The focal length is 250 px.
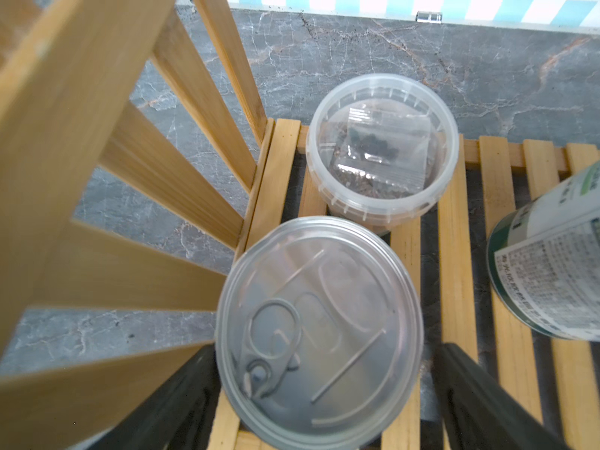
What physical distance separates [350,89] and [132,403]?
149 mm

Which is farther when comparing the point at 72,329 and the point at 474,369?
the point at 72,329

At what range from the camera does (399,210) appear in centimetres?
10.1

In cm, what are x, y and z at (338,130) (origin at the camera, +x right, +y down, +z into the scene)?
(1.8, -4.1, 11.5)

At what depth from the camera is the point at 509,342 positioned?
0.134 m

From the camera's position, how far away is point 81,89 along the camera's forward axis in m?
0.065

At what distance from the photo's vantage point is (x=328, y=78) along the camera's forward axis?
23.2 cm

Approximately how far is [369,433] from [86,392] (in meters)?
0.086

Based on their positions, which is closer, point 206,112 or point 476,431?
point 476,431

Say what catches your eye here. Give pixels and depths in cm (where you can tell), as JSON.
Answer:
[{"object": "round silver pull-tab tin", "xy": [319, 331]}, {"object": "clear plastic tub", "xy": [381, 152]}, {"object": "yellowish slatted wooden shelf", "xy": [456, 241], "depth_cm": 15.4}]

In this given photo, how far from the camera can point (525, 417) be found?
5.7 centimetres

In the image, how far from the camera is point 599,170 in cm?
8.4

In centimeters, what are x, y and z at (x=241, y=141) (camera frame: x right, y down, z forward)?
(-3.5, -4.8, 15.7)

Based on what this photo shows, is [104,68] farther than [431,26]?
No

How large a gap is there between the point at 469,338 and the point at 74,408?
17.2 centimetres

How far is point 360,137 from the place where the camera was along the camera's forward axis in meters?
0.114

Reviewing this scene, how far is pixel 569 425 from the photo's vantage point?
12.0 centimetres

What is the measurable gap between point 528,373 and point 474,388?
4.10 inches
